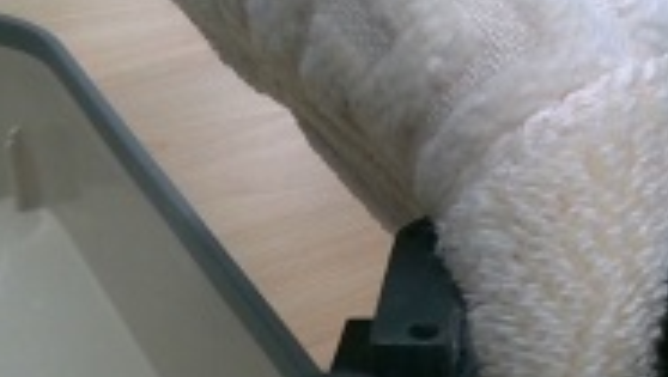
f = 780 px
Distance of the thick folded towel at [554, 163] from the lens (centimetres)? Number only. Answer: 8.0
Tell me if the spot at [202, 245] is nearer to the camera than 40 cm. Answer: yep
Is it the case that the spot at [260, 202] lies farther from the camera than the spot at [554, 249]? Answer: yep
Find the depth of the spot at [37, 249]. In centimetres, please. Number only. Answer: 34.5
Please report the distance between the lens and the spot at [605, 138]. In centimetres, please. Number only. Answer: 8.0
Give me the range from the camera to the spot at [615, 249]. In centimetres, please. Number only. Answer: 8.0
